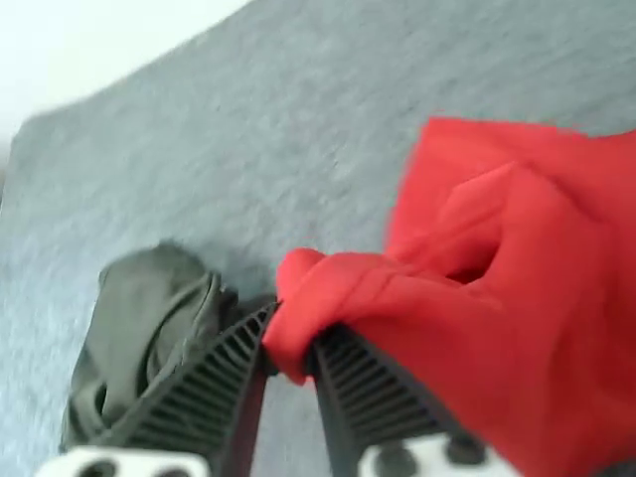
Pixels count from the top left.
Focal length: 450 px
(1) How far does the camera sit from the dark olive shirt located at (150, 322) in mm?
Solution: 275 millimetres
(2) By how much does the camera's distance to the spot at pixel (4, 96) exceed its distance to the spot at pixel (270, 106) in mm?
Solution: 122 millimetres
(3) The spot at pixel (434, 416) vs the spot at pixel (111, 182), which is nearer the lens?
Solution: the spot at pixel (434, 416)
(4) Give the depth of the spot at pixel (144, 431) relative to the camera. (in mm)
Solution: 81 millimetres
